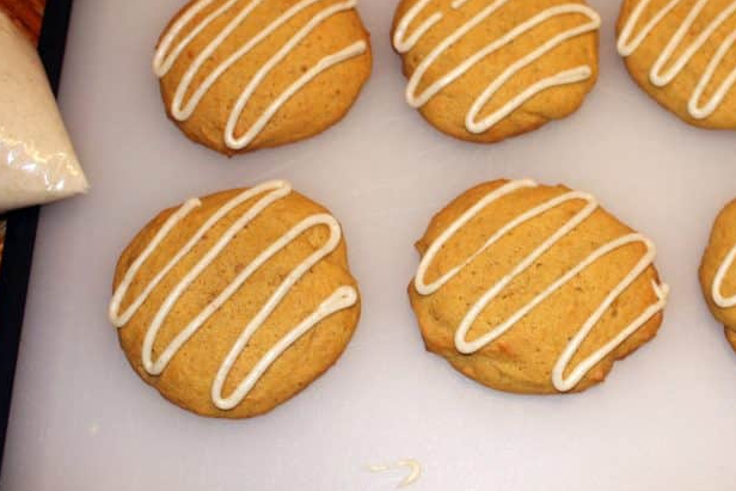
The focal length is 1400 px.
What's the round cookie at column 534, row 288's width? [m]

About 0.092 m.

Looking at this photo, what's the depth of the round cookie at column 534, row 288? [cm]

Roughly 52.0 cm.

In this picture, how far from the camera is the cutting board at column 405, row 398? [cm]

The camera is 52.8 cm from the cutting board at column 405, row 398.

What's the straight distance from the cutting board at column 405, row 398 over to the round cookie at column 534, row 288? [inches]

Estimated: 2.5 in.

